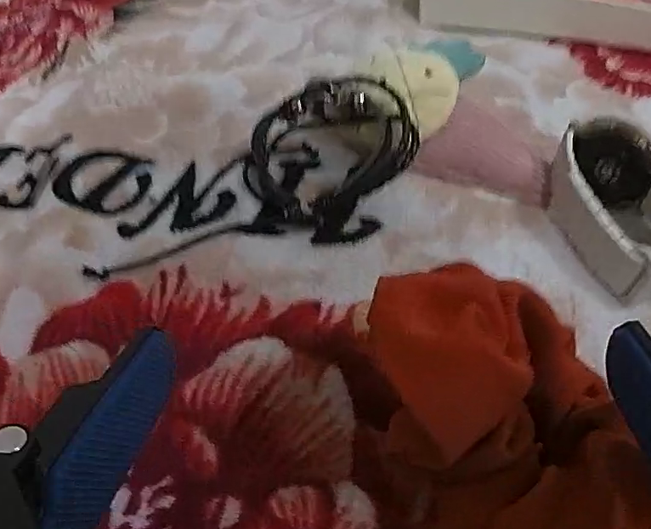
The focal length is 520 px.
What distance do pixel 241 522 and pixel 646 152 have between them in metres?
0.201

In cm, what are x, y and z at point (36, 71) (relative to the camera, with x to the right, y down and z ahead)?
(-21.1, -12.7, 31.7)

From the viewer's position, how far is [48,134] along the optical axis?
263 millimetres

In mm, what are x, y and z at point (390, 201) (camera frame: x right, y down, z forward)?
(27, -26, 215)

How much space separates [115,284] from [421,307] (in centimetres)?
12.9

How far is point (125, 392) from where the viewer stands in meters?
0.096

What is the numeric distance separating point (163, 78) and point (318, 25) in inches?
4.29

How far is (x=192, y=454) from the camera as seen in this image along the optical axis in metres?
0.143

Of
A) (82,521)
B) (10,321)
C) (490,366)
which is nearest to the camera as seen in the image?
(82,521)

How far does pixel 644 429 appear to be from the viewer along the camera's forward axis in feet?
0.282

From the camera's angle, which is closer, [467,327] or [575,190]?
[467,327]

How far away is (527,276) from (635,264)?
0.133 feet

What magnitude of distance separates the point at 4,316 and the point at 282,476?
0.123 metres

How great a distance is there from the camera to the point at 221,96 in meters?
0.275

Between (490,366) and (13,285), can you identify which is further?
(13,285)

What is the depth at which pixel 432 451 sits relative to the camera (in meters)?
0.108

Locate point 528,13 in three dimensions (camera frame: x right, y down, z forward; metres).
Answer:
(0.128, -0.158, 0.289)

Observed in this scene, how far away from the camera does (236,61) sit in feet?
0.980

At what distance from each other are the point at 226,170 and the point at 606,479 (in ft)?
0.637

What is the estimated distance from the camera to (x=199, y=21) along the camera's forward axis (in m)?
0.341

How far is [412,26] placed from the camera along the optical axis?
1.032 ft

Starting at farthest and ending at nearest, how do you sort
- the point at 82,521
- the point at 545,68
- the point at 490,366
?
the point at 545,68 → the point at 490,366 → the point at 82,521

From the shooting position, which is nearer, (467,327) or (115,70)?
(467,327)
